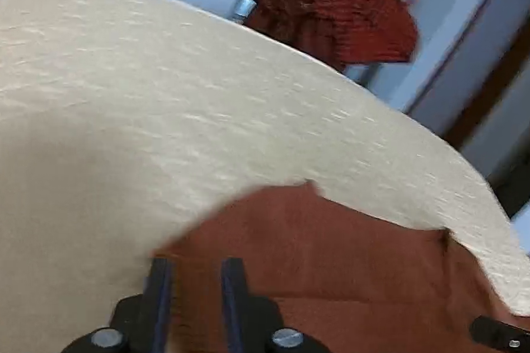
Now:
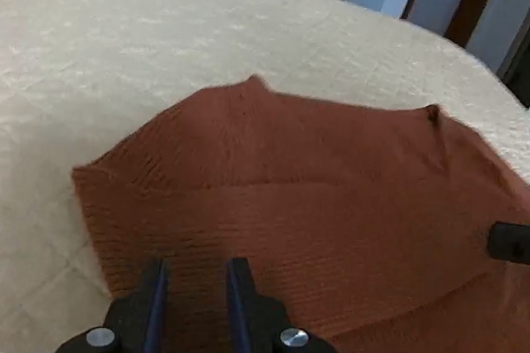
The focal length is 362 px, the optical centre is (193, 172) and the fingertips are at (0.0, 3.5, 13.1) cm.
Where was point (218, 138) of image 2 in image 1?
[273, 235]
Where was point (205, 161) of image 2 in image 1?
[256, 253]
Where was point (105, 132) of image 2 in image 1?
[166, 207]
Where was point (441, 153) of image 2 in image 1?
[445, 276]
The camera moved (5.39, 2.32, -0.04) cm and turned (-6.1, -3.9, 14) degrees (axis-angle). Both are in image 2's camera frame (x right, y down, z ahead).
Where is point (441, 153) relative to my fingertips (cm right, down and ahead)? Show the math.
Match in image 1: (445, 276)
Lens distortion: too large to triangulate
Estimated depth ≈ 24.3 cm
Right of the camera ≈ 20.1 cm
Down from the camera ≈ -1.5 cm
From the fingertips = (right, down, depth) − fingertips = (20.1, -1.5, 24.3) − (0.0, 3.5, 13.1) = (20.1, -5.0, 11.2) cm
Between the fingers? no
